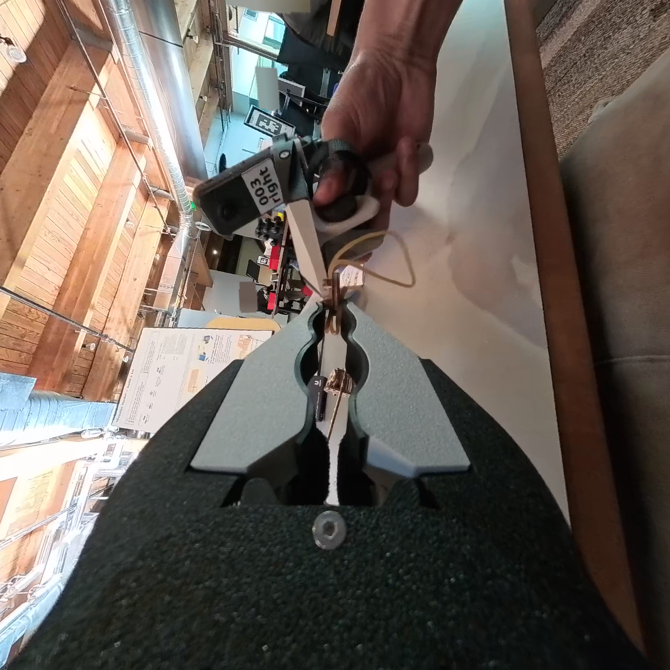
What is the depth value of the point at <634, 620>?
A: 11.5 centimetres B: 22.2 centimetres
A
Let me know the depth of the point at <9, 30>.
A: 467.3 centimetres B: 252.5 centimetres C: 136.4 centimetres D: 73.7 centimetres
B
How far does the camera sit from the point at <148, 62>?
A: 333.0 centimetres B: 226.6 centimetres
A
